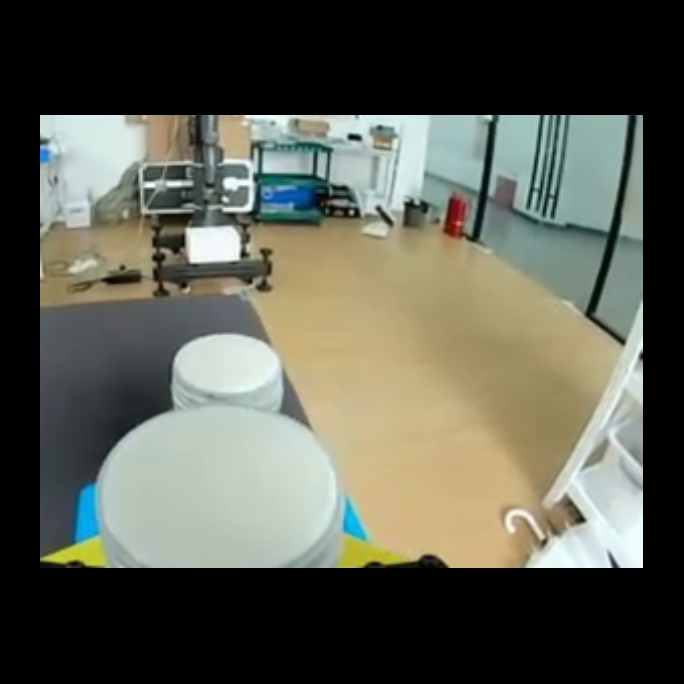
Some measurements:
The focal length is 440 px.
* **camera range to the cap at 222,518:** 7 cm
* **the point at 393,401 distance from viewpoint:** 181 cm
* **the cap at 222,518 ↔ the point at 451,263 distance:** 356 cm
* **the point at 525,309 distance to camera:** 290 cm
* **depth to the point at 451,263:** 344 cm
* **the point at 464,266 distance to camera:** 344 cm
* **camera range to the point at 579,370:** 230 cm
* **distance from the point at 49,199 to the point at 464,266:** 358 cm
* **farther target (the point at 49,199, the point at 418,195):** The point at 418,195
